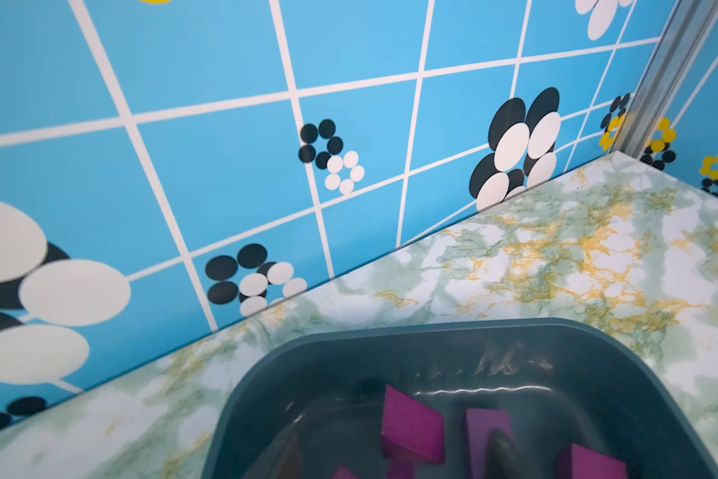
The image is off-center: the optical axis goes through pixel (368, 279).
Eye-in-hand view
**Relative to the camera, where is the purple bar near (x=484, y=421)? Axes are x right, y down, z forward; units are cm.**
(6.7, 9.8, 21.2)

